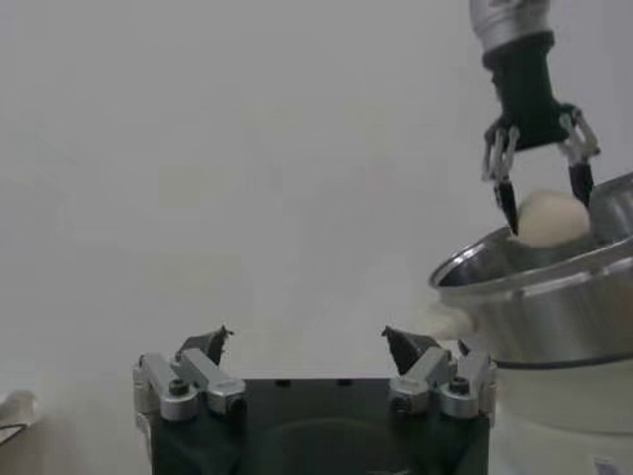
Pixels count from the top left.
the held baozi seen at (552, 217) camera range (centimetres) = 43.2
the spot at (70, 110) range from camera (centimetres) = 66.3
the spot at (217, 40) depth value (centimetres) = 67.0
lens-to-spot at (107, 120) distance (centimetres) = 66.7
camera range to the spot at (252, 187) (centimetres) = 68.4
